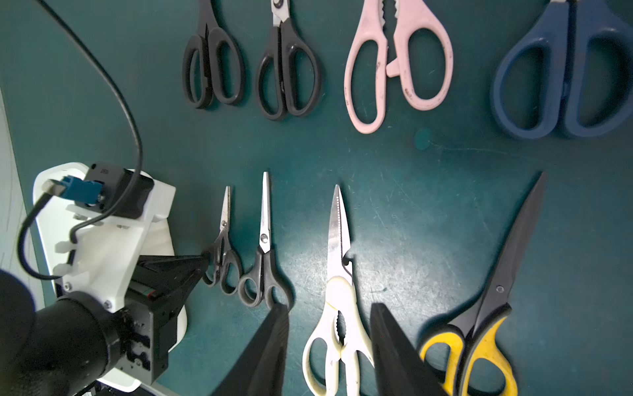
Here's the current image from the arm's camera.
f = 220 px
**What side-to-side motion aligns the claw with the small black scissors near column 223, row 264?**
113 millimeters left.

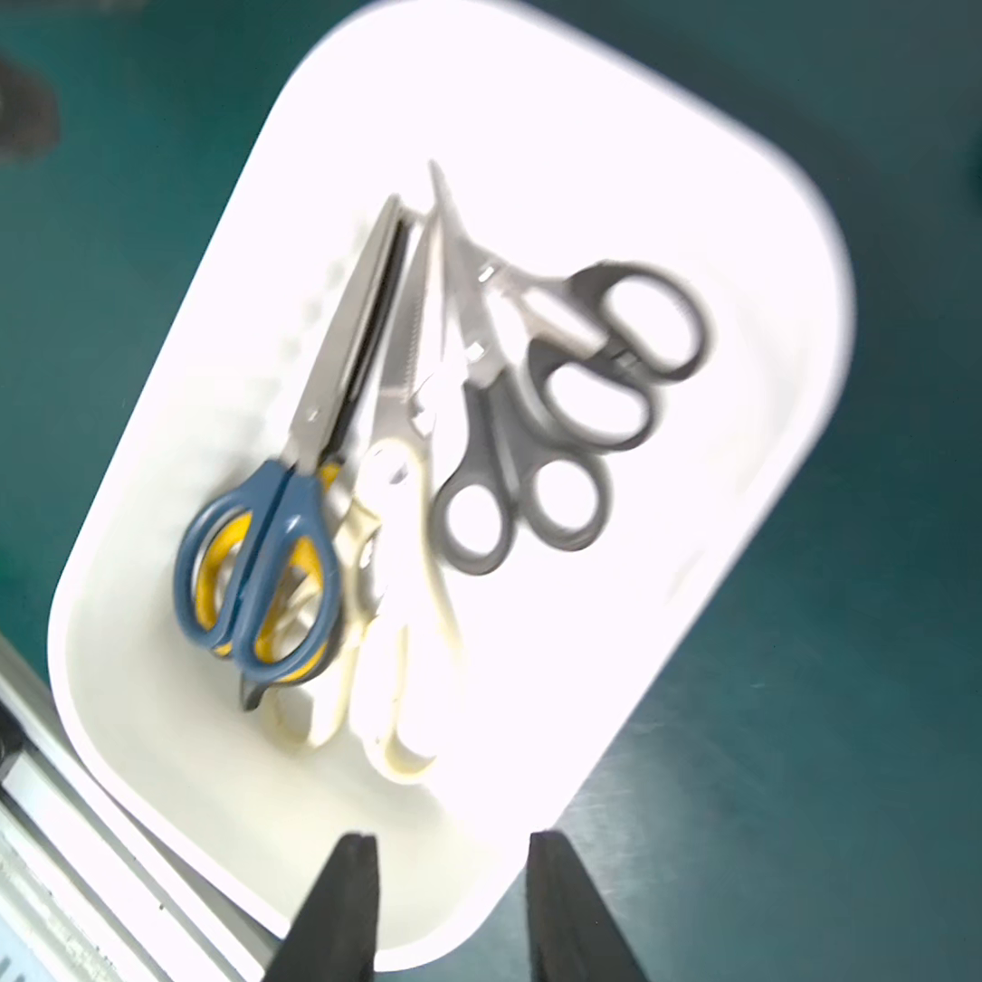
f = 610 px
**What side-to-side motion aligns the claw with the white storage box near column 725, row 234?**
89 millimeters right.

